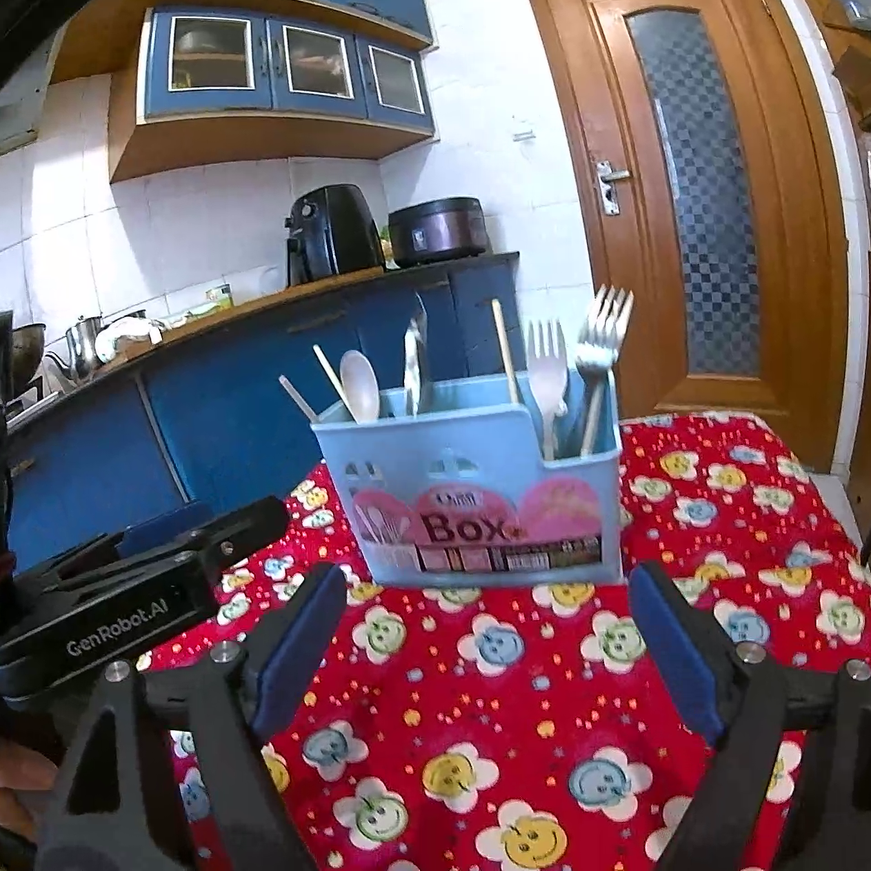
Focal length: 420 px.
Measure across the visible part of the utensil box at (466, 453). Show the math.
Physical size ≈ 14.0 cm
Endpoints: (464, 379), (471, 586)
Apparent size = √((471 - 464)² + (586 - 379)²) = 207 px
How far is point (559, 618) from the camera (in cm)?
24.2
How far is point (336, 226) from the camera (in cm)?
92.6
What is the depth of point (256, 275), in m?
1.059
